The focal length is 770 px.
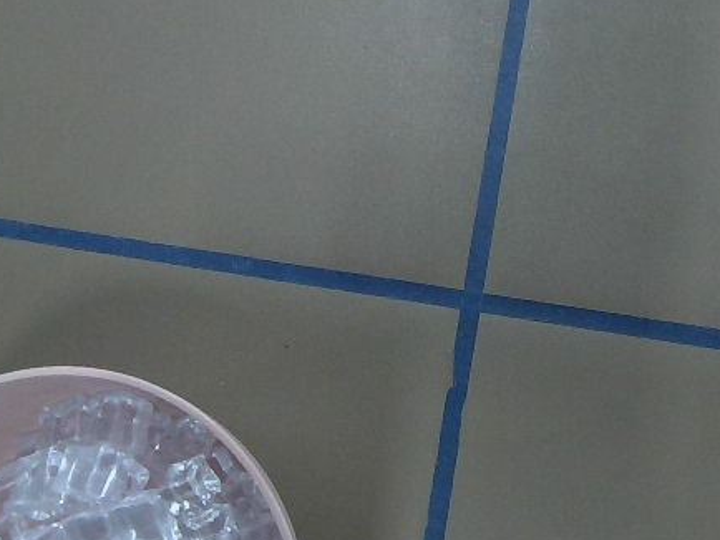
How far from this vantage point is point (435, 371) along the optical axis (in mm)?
388

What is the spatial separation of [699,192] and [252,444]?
0.855ft

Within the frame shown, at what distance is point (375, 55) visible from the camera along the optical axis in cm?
41.4

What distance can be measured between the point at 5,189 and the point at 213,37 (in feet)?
0.46

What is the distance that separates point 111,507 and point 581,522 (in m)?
0.22

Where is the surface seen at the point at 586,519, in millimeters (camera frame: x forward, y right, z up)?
(370, 111, -122)

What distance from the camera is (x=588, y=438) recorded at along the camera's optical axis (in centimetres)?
37.5

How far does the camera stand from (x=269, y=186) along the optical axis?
410 millimetres

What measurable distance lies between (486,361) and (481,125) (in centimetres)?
12.4

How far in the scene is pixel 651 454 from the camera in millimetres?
371

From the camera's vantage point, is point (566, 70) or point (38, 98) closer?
point (566, 70)

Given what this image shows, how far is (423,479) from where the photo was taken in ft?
1.25

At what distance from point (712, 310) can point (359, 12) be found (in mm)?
241

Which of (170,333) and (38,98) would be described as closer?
(170,333)

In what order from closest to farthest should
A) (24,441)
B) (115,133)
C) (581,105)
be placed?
(24,441), (581,105), (115,133)

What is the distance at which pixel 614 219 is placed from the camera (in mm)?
388

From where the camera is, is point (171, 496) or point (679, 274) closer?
point (171, 496)

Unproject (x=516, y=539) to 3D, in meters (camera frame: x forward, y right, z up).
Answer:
(0.373, 0.077, -0.132)

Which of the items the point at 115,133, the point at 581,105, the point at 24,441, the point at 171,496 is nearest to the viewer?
the point at 171,496

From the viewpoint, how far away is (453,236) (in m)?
0.40

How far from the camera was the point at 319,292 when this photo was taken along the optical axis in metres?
0.40

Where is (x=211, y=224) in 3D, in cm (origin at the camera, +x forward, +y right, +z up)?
(41.1, -7.9, 2.4)

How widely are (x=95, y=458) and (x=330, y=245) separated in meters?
0.15
